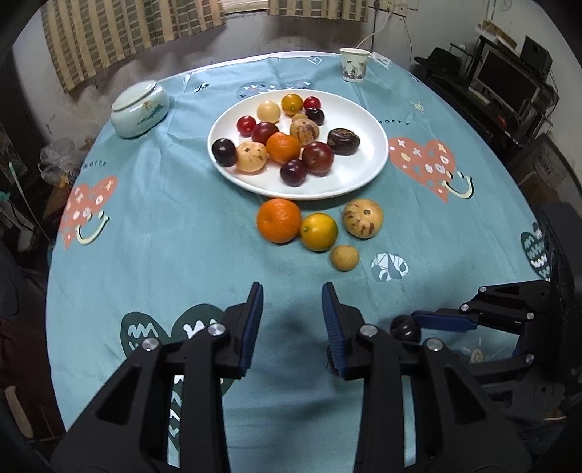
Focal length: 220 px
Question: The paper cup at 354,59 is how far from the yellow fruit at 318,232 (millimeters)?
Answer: 442

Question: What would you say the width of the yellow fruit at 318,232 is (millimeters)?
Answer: 37

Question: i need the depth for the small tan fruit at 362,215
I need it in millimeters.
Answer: 224

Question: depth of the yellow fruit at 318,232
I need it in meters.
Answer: 0.211

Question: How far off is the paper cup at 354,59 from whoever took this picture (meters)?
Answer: 0.383

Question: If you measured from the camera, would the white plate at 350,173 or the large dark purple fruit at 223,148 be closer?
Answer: large dark purple fruit

